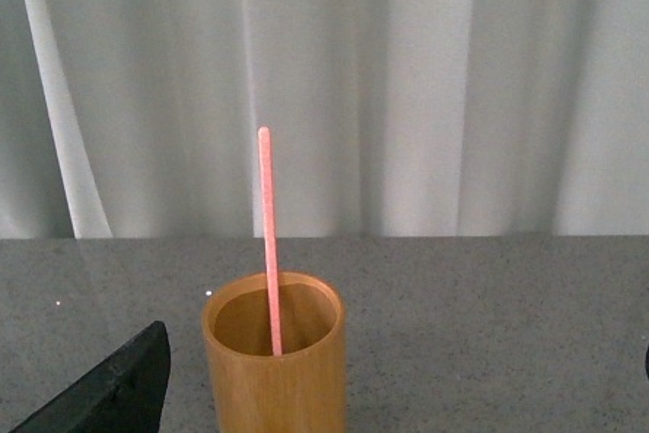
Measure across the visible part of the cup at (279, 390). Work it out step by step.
Physical size ≈ 7.7 cm
Edges: (213, 390), (344, 390)
Apparent size = 344 − 213 = 131 px
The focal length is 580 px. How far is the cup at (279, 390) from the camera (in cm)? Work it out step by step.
Depth = focal length × physical size ÷ apparent size = 580 × 7.7 ÷ 131 = 34.1 cm
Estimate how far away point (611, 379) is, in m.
0.465
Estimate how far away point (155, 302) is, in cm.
55.5
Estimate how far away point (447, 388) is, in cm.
45.9
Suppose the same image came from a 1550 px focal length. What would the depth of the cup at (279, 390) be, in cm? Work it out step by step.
Depth = focal length × physical size ÷ apparent size = 1550 × 7.7 ÷ 131 = 91.1 cm
